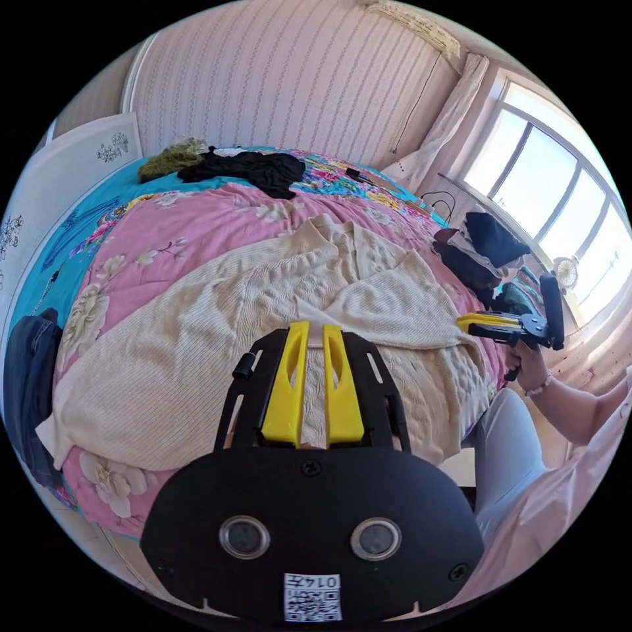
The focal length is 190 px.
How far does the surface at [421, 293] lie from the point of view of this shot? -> ~17.6 inches
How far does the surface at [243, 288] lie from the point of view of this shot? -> ~11.2 inches
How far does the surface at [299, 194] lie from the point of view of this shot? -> ~22.9 inches
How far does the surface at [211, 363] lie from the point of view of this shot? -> ~8.7 inches
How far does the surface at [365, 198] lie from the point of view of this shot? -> ~32.8 inches
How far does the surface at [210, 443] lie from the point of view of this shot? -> ~6.9 inches
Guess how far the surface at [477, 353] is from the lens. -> ~14.4 inches
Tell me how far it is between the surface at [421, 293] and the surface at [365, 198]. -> ~27.3 inches
